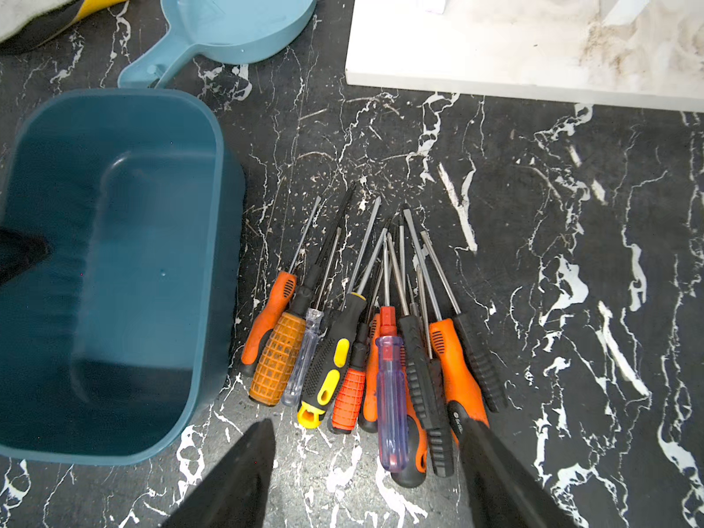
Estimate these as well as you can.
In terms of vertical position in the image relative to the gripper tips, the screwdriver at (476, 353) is further up.
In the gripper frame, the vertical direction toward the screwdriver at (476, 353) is down.
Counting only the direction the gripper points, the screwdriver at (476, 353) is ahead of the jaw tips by 0.12 m.
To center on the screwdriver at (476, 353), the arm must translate right.
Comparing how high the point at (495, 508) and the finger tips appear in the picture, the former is lower.
